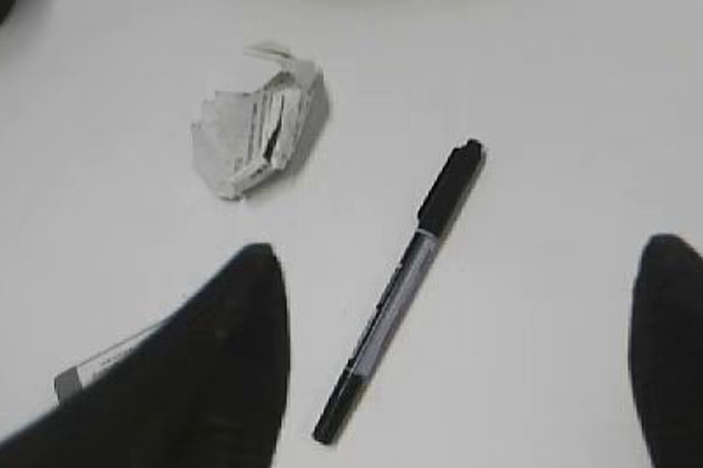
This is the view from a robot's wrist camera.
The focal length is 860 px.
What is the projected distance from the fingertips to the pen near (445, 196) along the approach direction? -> 21.8 cm forward.
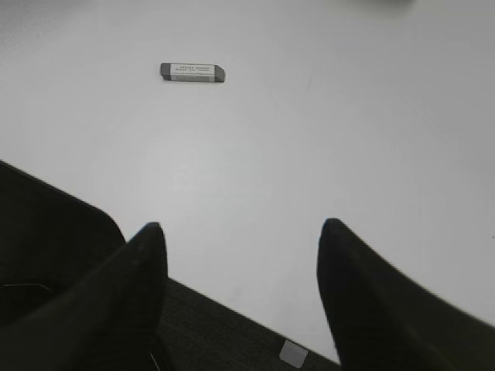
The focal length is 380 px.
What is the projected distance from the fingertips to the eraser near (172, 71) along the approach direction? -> 28.7 cm forward.
